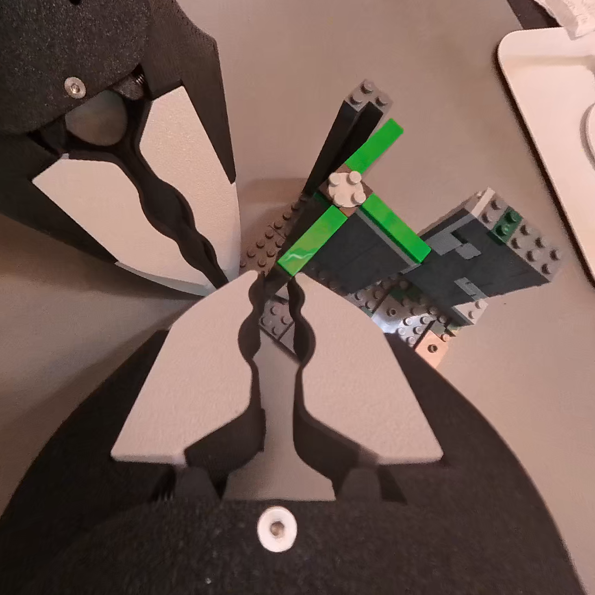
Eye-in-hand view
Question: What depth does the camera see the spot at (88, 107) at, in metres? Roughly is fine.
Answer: 0.19 m

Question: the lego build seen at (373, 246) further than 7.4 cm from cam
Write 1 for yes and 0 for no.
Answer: 1

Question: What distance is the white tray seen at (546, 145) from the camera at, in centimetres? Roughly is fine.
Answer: 26 cm

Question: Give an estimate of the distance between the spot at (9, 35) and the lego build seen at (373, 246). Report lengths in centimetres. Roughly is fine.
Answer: 14 cm

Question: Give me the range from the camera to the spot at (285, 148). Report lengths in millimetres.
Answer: 213 mm

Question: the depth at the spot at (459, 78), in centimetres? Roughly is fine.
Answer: 26 cm

